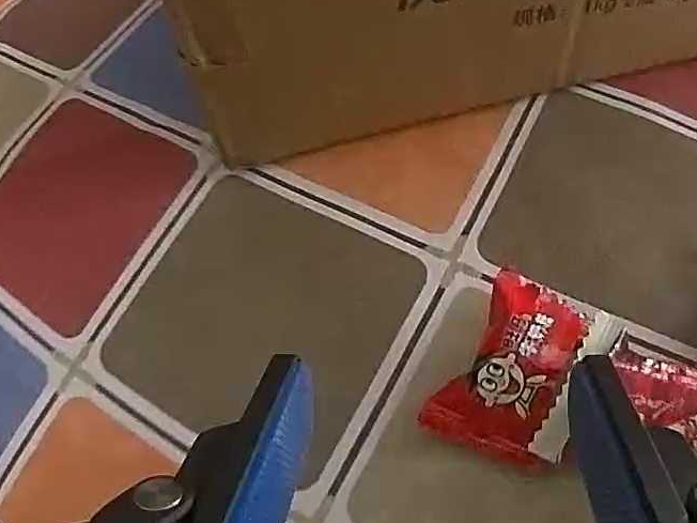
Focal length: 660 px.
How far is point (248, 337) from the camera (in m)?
0.155
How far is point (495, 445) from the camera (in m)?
0.134
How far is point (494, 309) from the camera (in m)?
0.144
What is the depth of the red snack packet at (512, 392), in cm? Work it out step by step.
True span ≈ 3.8 cm
Edge pixels: (482, 450), (562, 299)
Span in pixels = √((562 − 482)² + (450 − 299)²) = 171 px
Depth = focal length × true span ÷ span in pixels = 660 × 3.8 ÷ 171 = 14.7 cm
